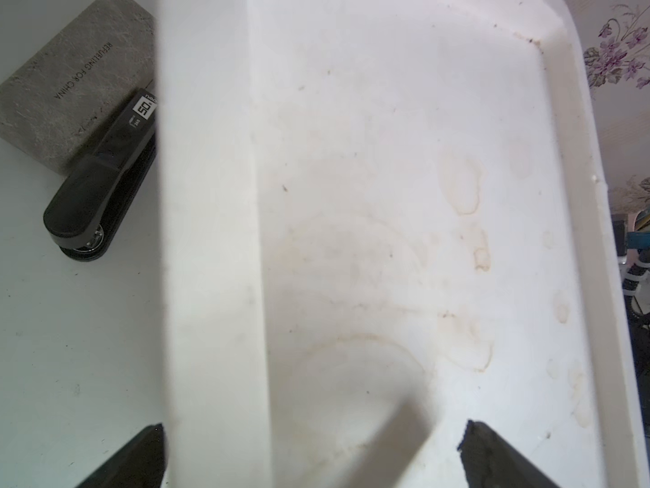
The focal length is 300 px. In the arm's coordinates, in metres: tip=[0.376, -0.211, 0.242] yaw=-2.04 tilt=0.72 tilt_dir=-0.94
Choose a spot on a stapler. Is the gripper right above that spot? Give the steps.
Stapler: at (98, 187)
Spot straight below the gripper: (316, 440)
Gap right in the picture ~ -0.111 m
Gap up in the picture ~ 0.130 m
Picture right, in the arm's axes = (cos(yaw), sin(yaw)) = (cos(-2.04), sin(-2.04)) = (-0.452, -0.892)
Picture up, in the arm's axes = (-sin(yaw), cos(yaw)) = (0.892, -0.452)
Move = gap right * picture right + gap up * picture up = -0.111 * (-0.452, -0.892) + 0.130 * (0.892, -0.452) = (0.166, 0.040) m
Target = tip + move = (0.376, -0.211) + (0.166, 0.040) = (0.542, -0.171) m
Distance to move = sqrt(0.166**2 + 0.040**2) = 0.171 m
Lined up (within 0.02 m)? 0.171 >= 0.02, so no
